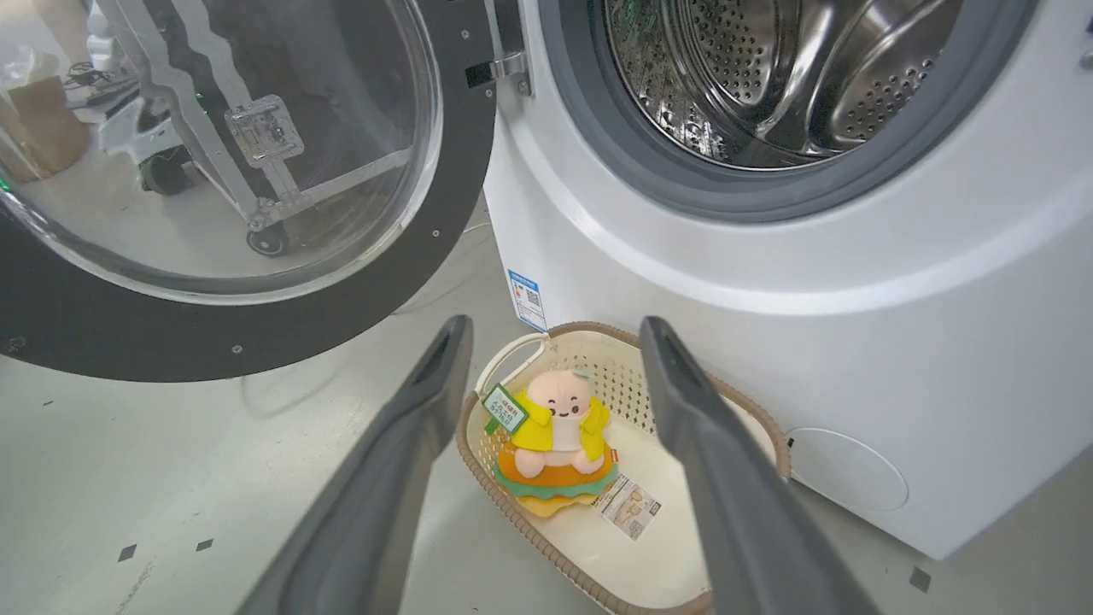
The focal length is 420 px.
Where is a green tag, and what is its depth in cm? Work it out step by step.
Pixel: (510, 415)
Endpoints: (484, 399), (515, 430)
Size in the image = √((515 − 484)² + (430 − 399)²) = 44 px
Real size ≈ 4.8 cm
Depth = focal length × real size ÷ size in the image = 420 × 4.8 ÷ 44 = 45.8 cm
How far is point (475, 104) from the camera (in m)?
0.422
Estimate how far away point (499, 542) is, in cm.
49.2
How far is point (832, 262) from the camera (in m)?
0.320
